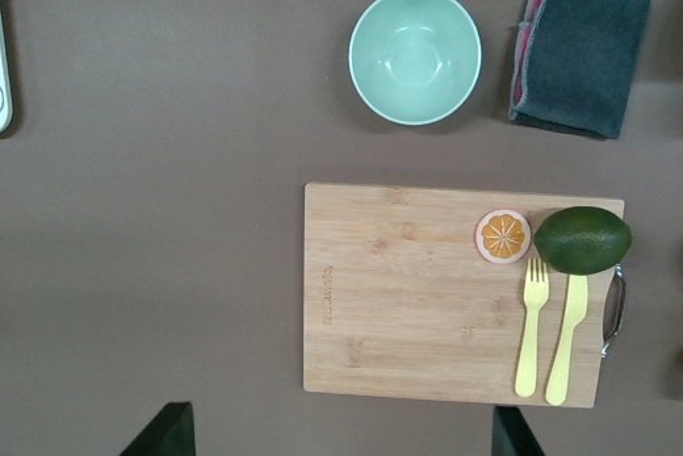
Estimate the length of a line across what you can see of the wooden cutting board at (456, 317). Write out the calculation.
True span ≈ 23.7 cm
Edges: (452, 399), (464, 191)
Span in the image = sqrt((464 - 452)^2 + (399 - 191)^2) = 208 px
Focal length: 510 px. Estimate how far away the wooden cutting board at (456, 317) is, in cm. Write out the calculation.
Distance = focal length * true span / span in the image = 510 * 23.7 / 208 = 58.1 cm
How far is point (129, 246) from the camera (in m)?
0.57
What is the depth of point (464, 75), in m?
0.47
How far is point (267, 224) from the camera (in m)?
0.55
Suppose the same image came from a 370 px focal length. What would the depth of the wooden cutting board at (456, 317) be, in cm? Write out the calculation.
Distance = focal length * true span / span in the image = 370 * 23.7 / 208 = 42.2 cm
